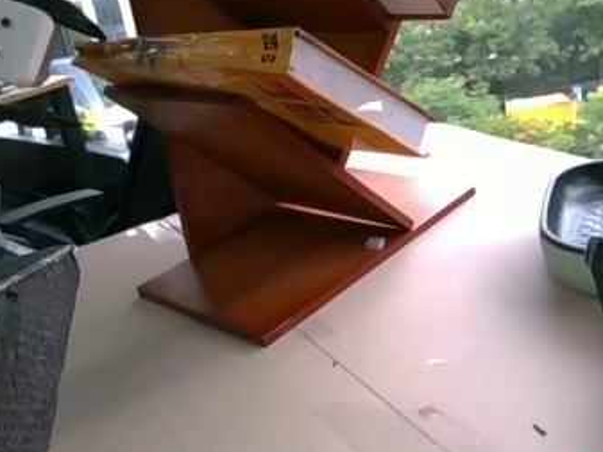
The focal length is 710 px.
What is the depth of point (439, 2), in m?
0.497
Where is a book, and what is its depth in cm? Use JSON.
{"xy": [285, 70], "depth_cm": 38.0}
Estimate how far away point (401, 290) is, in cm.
51.6
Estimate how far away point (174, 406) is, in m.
0.444
